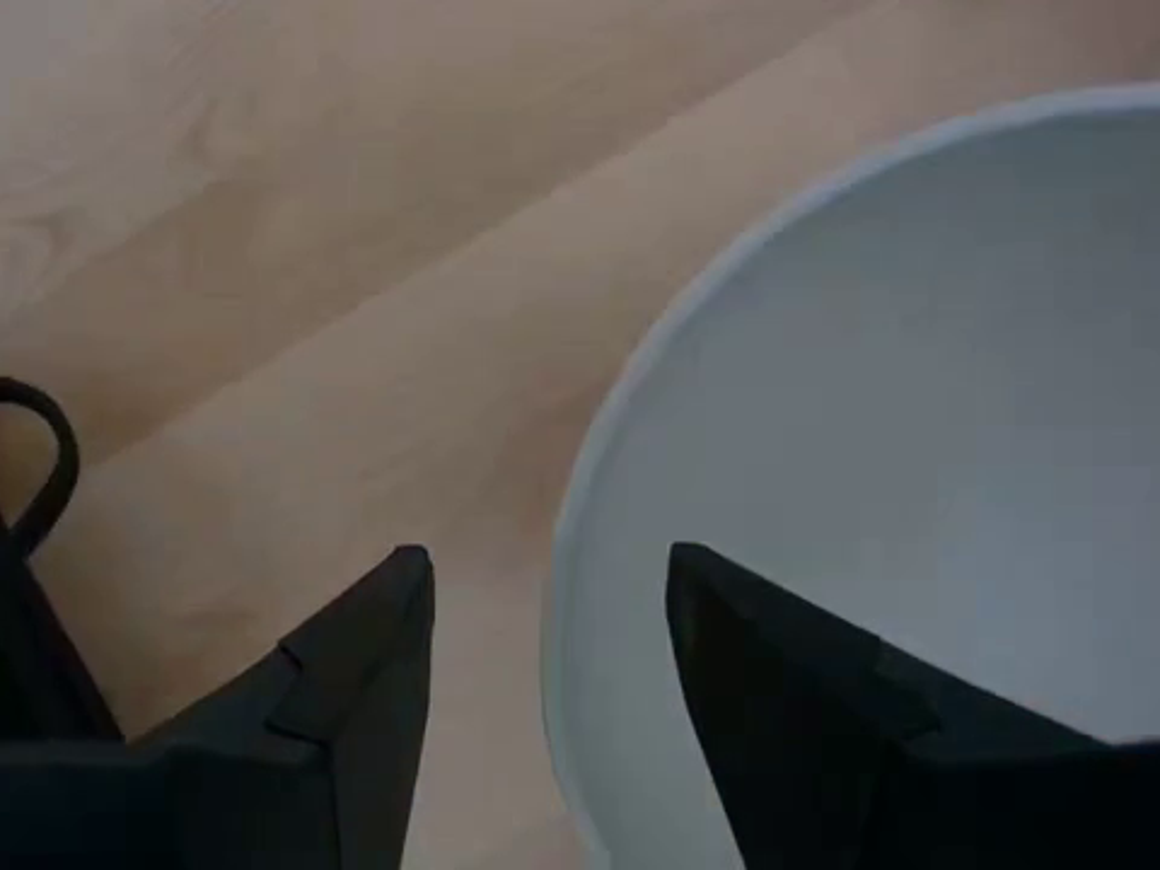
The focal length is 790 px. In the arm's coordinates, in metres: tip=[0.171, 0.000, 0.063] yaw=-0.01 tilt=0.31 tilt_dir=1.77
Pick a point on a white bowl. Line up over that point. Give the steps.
White bowl: pixel (958, 460)
Going straight down, the gripper lands at: (545, 508)
Gap right in the picture ≈ 0.089 m
Gap up in the picture ≈ 0.012 m
Picture right, in the arm's axes = (cos(yaw), sin(yaw)) = (cos(-0.01), sin(-0.01)) = (1.000, -0.010)
Picture up, in the arm's axes = (-sin(yaw), cos(yaw)) = (0.010, 1.000)
Move = gap right × picture right + gap up × picture up = 0.089 × (1.000, -0.010) + 0.012 × (0.010, 1.000) = (0.089, 0.011) m
Goal = tip + move = (0.171, 0.000) + (0.089, 0.011) = (0.260, 0.011) m
Length of the move = √(0.089² + 0.011²) = 0.090 m
Already lined up (within 0.02 m)? 0.090 ≥ 0.02, so no
